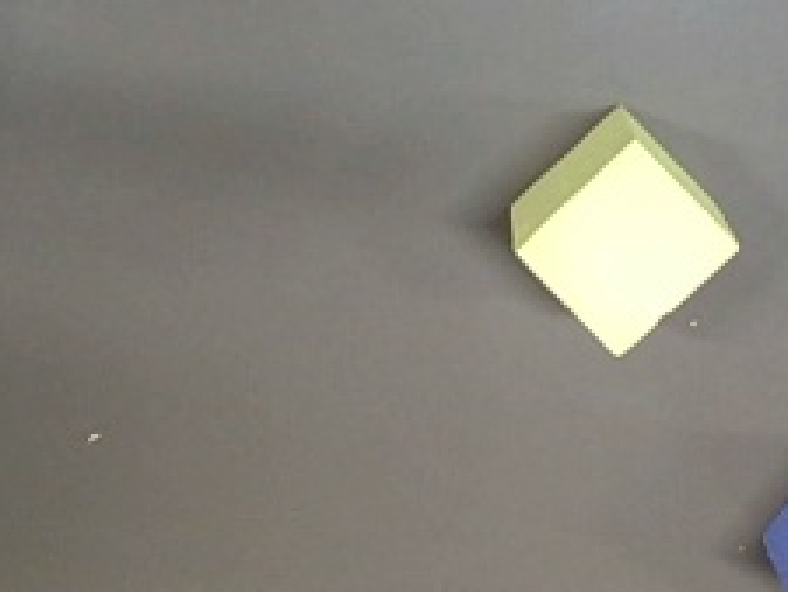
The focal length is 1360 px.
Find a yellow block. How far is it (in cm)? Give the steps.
Location: (621, 236)
Edges: (558, 166), (681, 300)
Apparent span = sqrt((681 - 558)^2 + (300 - 166)^2) = 182 px
Physical span ≈ 6.9 cm
Depth = focal length * physical span / apparent span = 1360 * 6.9 / 182 = 51.6 cm
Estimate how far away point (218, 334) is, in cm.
56.9
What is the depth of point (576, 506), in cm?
58.9
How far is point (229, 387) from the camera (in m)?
0.575
